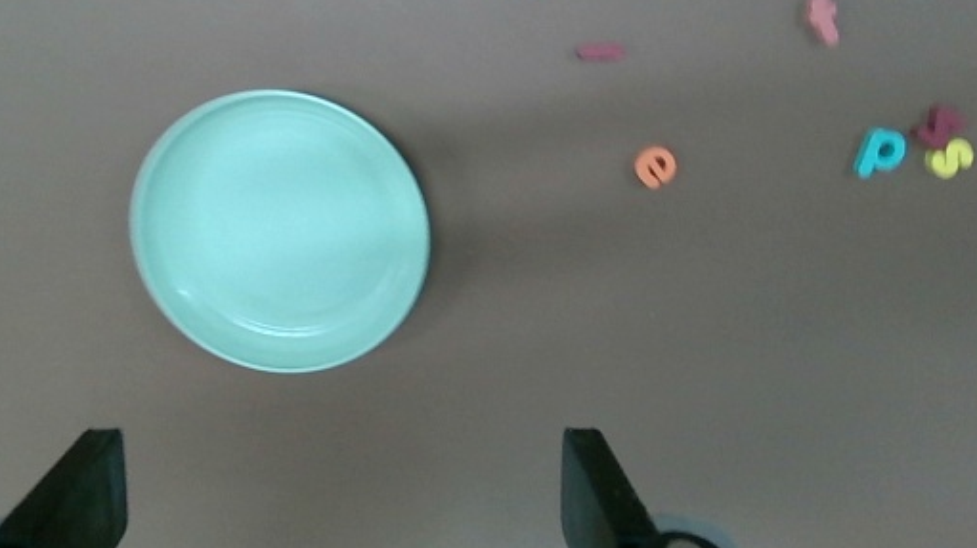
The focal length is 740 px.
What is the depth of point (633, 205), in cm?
49.8
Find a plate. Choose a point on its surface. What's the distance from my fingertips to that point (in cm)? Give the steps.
Where the fingertips would meet: pixel (345, 444), depth ≈ 16.4 cm
Plate: pixel (282, 218), depth ≈ 50.6 cm
Forward = object depth - fingertip depth = 50.6 - 16.4 = 34.2 cm
Right of the fingertips ≈ -6.5 cm
Down from the fingertips ≈ -2.6 cm
Straight-line distance = sqrt(forward^2 + right^2 + down^2) = sqrt(34.2^2 + (-6.5)^2 + (-2.6)^2) = 34.9 cm
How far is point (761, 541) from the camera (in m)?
0.552
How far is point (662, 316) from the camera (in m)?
0.515
